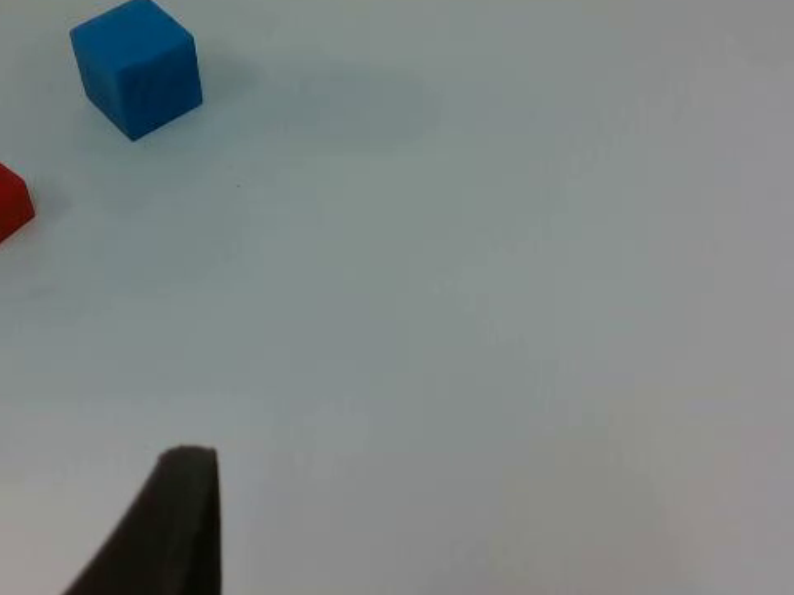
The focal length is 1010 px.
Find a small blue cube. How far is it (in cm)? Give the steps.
Pixel: (136, 57)
Endpoints: (111, 10), (167, 122)
Size in the image = √((167 − 111)² + (122 − 10)²) = 125 px
True size ≈ 6.7 cm
Depth = focal length × true size / size in the image = 1010 × 6.7 / 125 = 54.1 cm
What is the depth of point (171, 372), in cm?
45.9
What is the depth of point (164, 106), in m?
0.56
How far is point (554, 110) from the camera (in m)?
0.56
